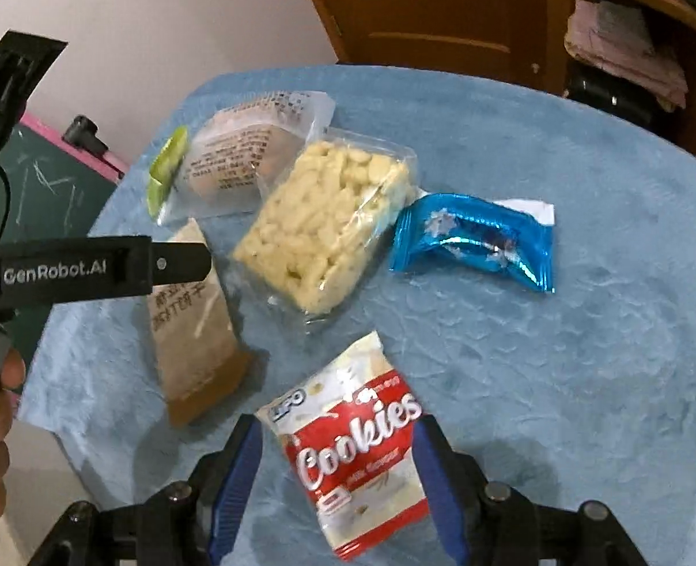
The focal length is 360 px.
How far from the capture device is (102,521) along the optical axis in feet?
0.179

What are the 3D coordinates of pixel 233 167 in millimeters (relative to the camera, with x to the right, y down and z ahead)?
(-68, -71, 198)

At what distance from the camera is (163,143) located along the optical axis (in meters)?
0.310

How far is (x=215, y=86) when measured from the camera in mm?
326

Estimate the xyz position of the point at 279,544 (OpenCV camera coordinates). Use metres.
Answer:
(-0.032, 0.121, 0.130)

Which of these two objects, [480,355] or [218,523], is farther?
[480,355]

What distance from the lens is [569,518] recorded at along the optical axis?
0.058 m

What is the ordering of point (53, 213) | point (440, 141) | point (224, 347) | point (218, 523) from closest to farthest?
point (218, 523) < point (224, 347) < point (440, 141) < point (53, 213)

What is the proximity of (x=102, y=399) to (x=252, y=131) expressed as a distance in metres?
0.214

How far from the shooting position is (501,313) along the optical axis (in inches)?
5.73

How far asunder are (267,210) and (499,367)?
13.3cm

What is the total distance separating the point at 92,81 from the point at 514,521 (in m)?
1.049

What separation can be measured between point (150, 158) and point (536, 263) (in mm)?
352

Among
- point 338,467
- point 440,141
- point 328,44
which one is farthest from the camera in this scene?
point 328,44

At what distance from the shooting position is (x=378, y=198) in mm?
155

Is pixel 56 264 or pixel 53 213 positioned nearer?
pixel 56 264

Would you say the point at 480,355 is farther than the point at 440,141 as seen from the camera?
No

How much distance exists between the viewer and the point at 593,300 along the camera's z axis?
13.3 cm

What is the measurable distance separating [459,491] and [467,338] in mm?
84

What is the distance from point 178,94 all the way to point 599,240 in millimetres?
1079

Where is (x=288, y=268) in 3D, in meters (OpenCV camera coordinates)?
(-0.027, -0.007, 0.158)

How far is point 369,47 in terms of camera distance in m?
1.197

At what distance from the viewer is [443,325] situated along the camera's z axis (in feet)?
0.498
